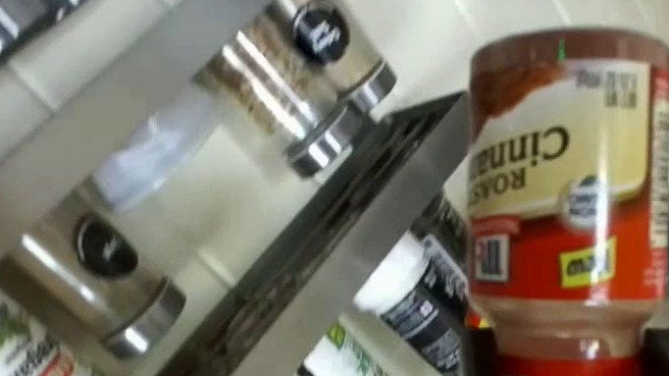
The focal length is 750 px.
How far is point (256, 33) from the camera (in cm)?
35.7
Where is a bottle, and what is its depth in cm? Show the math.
Pixel: (570, 88)
Opposite edges: (473, 252), (666, 256)
Apparent size = √((666 - 473)² + (256 - 252)²) = 193 px
Physical size ≈ 3.9 cm
Depth = focal length × physical size / apparent size = 750 × 3.9 / 193 = 15.2 cm
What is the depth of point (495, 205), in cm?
15.2
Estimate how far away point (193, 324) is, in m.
0.399
